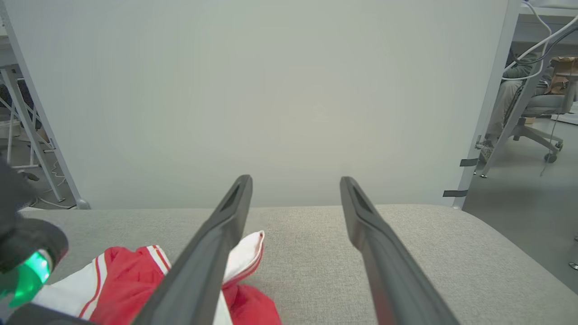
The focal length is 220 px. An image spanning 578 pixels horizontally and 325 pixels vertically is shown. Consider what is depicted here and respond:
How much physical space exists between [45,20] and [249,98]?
0.543 metres

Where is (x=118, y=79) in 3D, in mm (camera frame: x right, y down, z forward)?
(-432, -208, 552)

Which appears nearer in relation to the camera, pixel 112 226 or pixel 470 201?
pixel 112 226

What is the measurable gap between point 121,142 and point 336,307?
2.249 feet

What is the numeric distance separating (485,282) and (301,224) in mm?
255

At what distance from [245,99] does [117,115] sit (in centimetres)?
36.1

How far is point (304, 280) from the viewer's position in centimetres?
26.6

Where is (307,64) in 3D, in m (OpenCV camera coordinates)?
(0.044, -0.220, 0.505)

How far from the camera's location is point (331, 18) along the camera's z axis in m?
0.464

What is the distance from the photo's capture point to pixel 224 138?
59.0 cm

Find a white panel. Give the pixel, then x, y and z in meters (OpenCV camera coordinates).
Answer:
(271, 90), at (-0.040, -0.169, 0.534)

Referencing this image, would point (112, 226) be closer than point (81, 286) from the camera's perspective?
No

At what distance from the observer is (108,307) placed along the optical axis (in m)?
0.215

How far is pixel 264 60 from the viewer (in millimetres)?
508

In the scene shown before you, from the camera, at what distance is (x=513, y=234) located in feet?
2.926

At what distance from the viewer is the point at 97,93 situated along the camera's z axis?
22.46 inches

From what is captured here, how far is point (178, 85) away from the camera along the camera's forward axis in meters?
0.546

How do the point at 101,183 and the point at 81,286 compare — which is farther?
the point at 101,183
